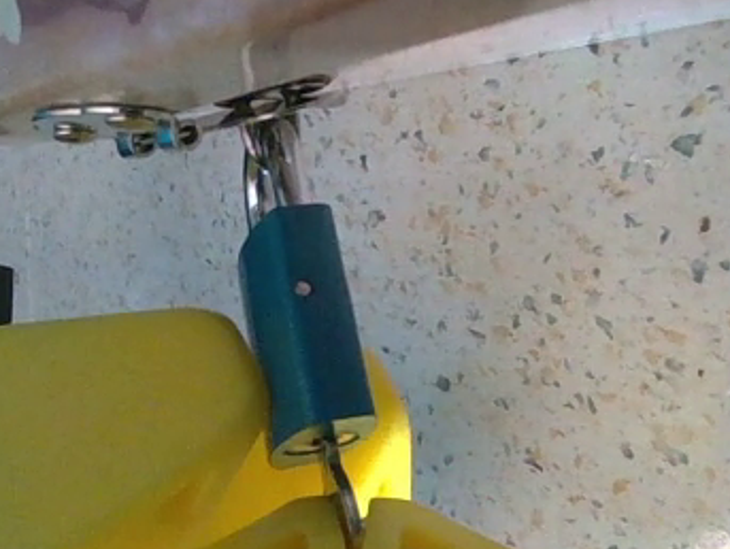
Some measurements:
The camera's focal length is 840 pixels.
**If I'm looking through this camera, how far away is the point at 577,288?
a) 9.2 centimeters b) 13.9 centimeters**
b

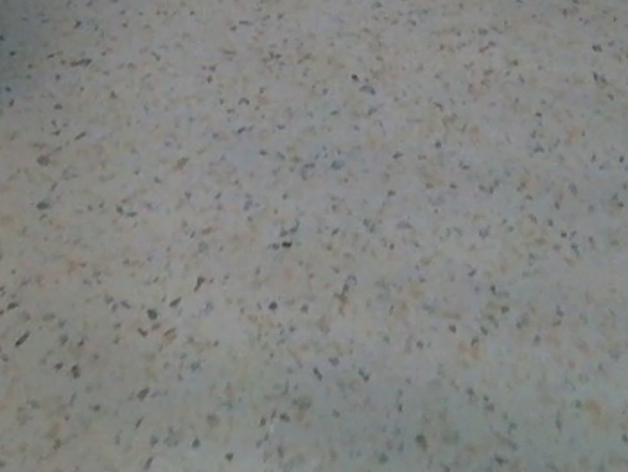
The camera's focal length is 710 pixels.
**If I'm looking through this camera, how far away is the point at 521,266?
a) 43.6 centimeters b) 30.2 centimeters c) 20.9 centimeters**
c

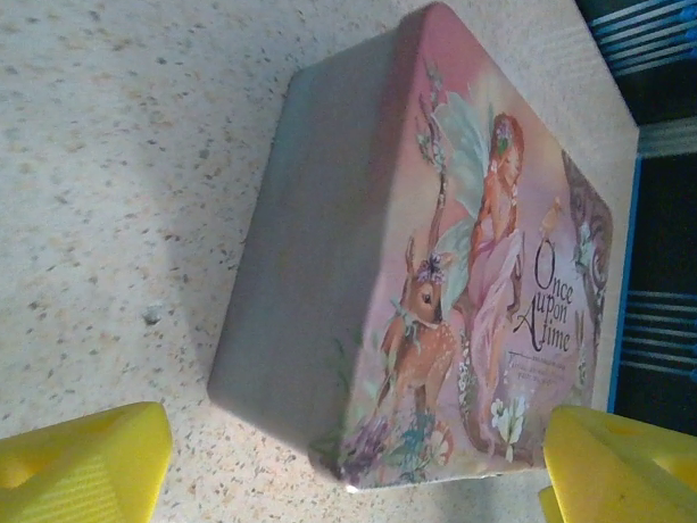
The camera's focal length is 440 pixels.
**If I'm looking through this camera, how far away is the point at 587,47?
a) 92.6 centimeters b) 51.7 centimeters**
b

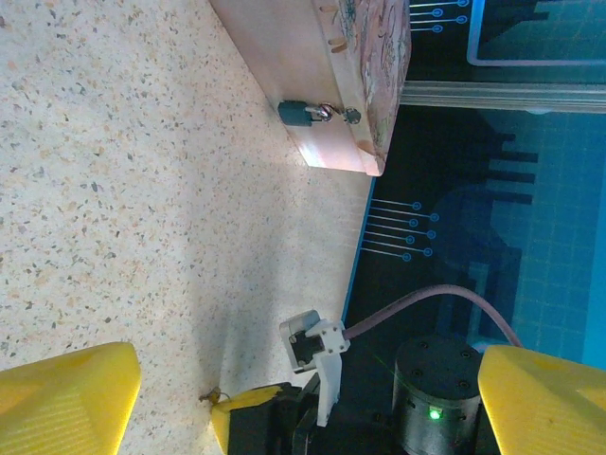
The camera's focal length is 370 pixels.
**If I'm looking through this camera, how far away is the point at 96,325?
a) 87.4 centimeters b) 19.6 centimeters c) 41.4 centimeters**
b

